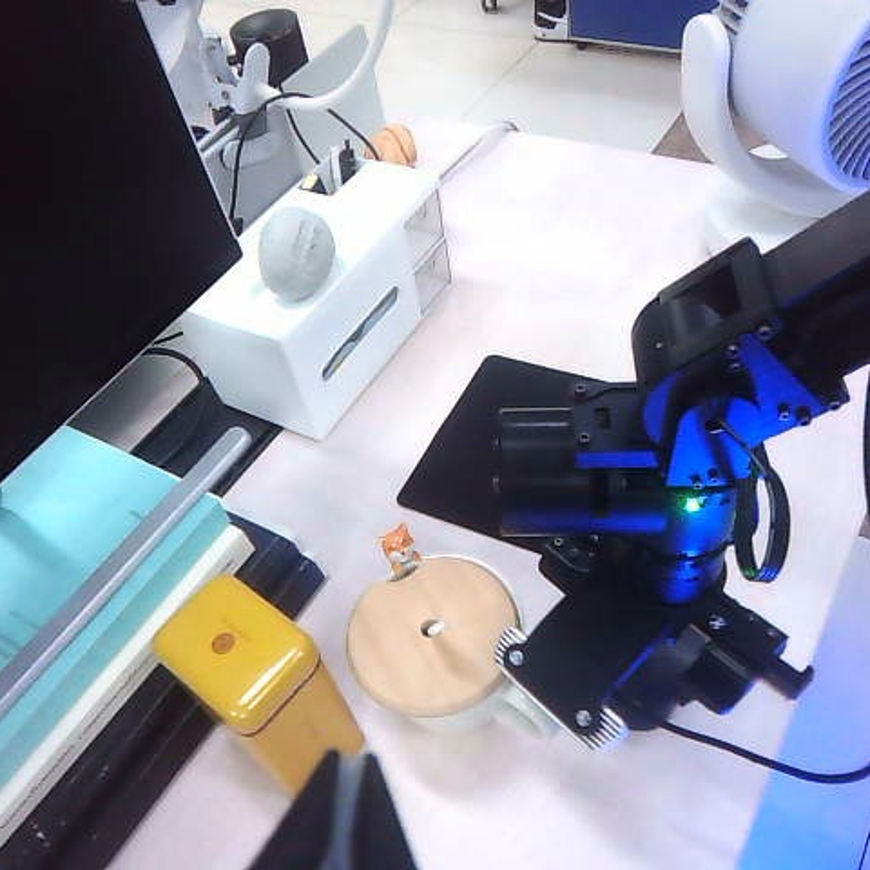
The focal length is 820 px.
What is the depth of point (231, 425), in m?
0.74
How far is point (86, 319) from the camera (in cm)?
49.6
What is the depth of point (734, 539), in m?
0.40
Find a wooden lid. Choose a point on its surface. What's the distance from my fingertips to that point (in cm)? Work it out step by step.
Where the fingertips would meet: at (350, 766), depth ≈ 9.5 cm
Wooden lid: at (425, 629), depth ≈ 48.6 cm
Ahead = object depth - fingertip depth = 48.6 - 9.5 = 39.1 cm
Right of the fingertips ≈ 0.6 cm
Down from the fingertips ≈ 7.6 cm
Straight-line distance = √(ahead² + right² + down²) = √(39.1² + 0.6² + 7.6²) = 39.8 cm
